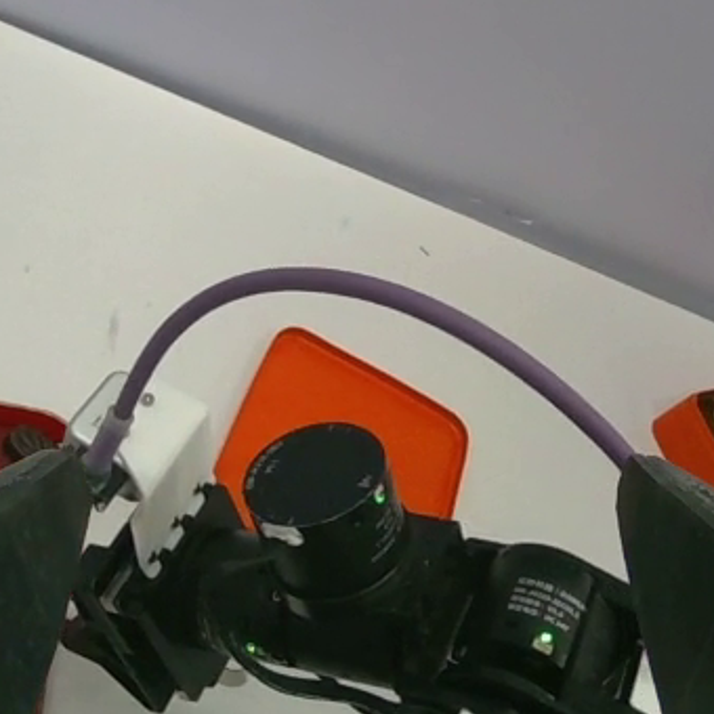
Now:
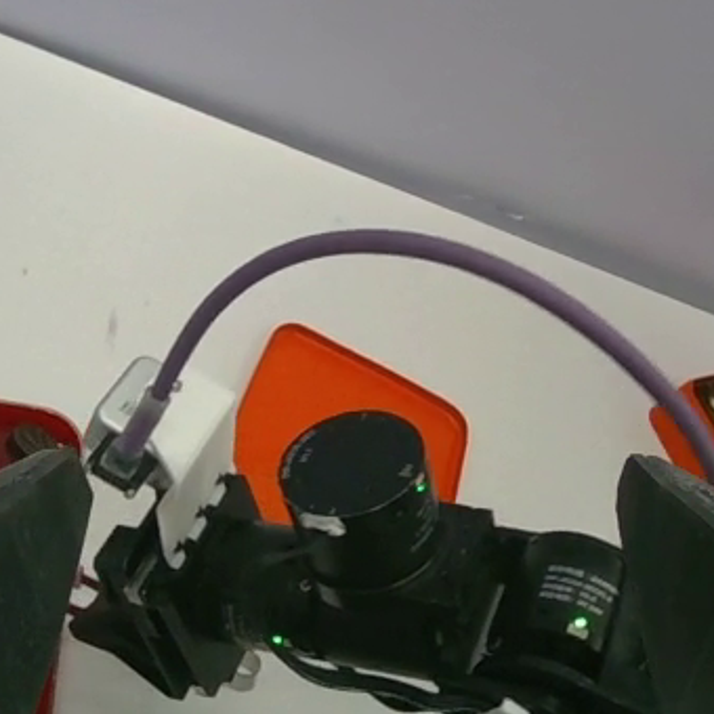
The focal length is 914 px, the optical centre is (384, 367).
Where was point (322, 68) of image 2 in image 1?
[333, 68]
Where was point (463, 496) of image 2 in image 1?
[460, 502]
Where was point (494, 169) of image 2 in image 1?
[504, 173]
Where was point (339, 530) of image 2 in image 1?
moved
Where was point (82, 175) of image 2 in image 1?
[88, 171]
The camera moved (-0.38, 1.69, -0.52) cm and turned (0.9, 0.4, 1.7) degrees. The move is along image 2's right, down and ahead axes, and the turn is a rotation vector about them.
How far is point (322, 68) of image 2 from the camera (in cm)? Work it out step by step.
Match in image 1: (333, 68)
Lens distortion: small
Corrected for the turn = (333, 68) rotated by (-0.9, -0.4, -1.7) degrees = (318, 85)
Disparity in y = 85 − 68 = 17 px
Pixels from centre = 85 − 367 = -282 px
Depth = (focal length × move down − pixels from centre × move ahead) ÷ disparity = (914 × 1.69 − (-282) × (-0.52)) ÷ 17 = (1544.66 − 146.64) ÷ 17 = 1398.02 ÷ 17 = 82.2 cm
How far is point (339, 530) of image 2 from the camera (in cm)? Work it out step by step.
Match in image 1: it moved, so can't triangulate
Estimated depth ≈ 32.5 cm
